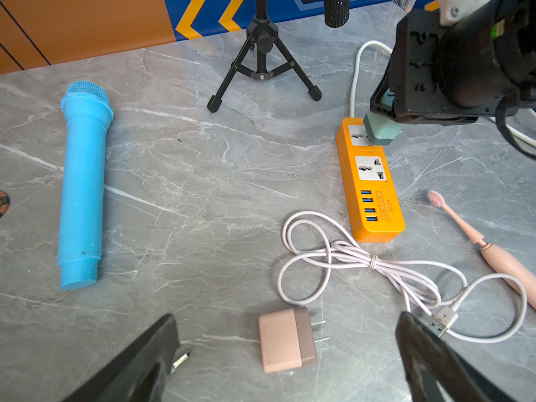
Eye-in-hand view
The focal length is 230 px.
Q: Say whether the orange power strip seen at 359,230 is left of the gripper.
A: no
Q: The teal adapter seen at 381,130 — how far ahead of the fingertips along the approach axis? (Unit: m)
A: 0.194 m
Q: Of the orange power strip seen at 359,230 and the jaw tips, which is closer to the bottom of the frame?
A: the jaw tips
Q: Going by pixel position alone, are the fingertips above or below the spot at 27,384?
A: above
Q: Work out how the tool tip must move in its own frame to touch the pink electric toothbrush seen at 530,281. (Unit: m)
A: right 0.261 m, then down 0.098 m, then forward 0.115 m
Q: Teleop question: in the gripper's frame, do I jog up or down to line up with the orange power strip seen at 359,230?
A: down
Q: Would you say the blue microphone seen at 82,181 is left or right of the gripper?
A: left
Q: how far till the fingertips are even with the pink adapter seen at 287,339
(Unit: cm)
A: 5.7 cm
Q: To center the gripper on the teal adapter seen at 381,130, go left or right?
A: right
